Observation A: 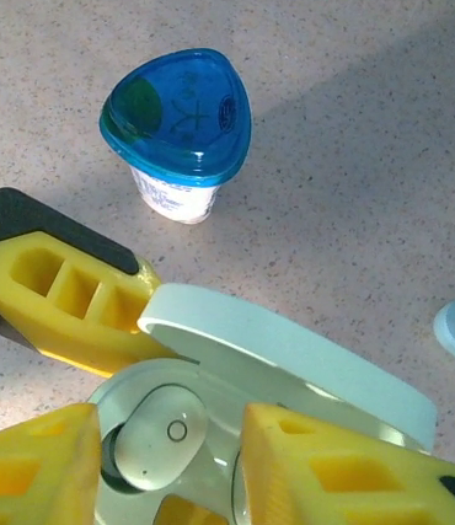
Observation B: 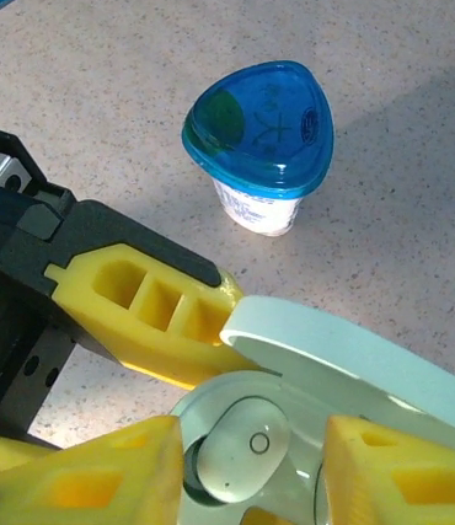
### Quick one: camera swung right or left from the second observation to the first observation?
right

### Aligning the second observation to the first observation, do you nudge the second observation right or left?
left

